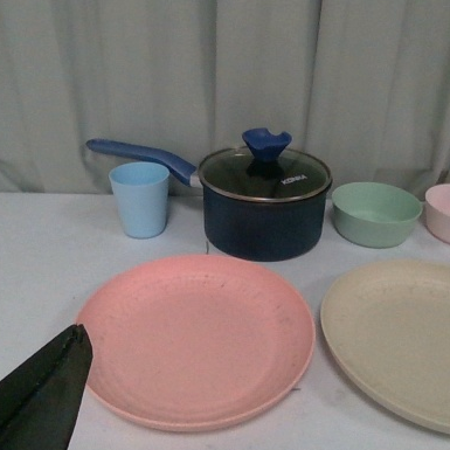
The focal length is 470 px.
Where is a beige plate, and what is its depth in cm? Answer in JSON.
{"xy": [400, 318], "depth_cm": 48.6}
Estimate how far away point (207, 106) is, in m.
0.639
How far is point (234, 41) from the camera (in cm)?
57.9
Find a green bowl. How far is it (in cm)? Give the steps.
Location: (372, 209)
Endpoints: (333, 215), (419, 215)
Size in the image = 419 - 333 = 86 px
Actual size: about 11.4 cm
Distance from the camera = focal length * actual size / size in the image = 470 * 11.4 / 86 = 62.3 cm
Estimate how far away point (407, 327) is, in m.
0.474
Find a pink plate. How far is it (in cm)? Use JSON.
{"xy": [202, 338], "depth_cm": 45.9}
